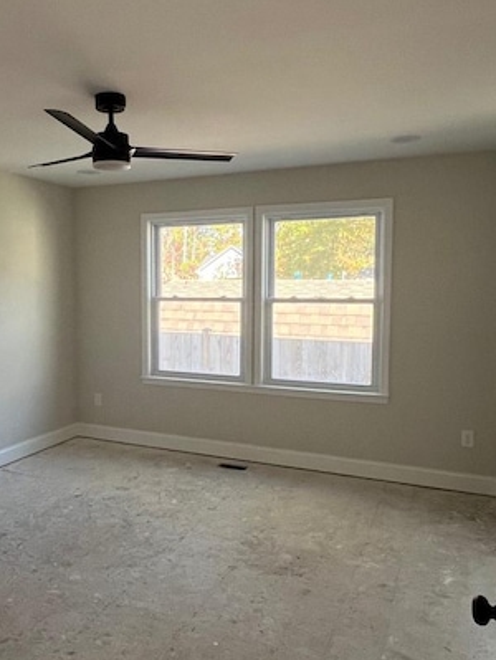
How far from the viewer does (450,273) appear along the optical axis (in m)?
4.40

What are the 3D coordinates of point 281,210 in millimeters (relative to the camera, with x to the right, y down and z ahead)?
(238, -994, 4788)

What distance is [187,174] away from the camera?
16.0ft

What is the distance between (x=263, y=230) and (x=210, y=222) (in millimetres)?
522

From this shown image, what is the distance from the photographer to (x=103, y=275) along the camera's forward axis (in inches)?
214

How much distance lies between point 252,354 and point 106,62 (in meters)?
3.00

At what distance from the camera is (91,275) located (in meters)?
5.48

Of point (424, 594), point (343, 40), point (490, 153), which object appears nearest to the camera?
point (343, 40)

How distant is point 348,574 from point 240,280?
2658mm

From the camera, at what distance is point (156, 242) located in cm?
532

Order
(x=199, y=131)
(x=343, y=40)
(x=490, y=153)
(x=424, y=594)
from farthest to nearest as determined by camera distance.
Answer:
(x=490, y=153) > (x=199, y=131) > (x=424, y=594) > (x=343, y=40)

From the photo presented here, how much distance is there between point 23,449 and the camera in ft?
16.1

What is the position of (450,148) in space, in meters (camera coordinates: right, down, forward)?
(1.37, -1.28, 4.19)

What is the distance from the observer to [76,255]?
550cm

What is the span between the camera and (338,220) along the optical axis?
4724 mm

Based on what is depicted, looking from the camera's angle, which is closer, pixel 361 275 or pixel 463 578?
pixel 463 578

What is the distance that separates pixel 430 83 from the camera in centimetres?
285

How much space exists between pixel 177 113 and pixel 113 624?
264 cm

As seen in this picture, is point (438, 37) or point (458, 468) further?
point (458, 468)

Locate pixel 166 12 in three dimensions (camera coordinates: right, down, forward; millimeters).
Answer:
(-305, -1123, 1983)

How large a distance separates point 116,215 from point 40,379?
1722mm

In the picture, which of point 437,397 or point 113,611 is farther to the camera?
point 437,397

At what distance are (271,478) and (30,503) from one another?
1.86 m
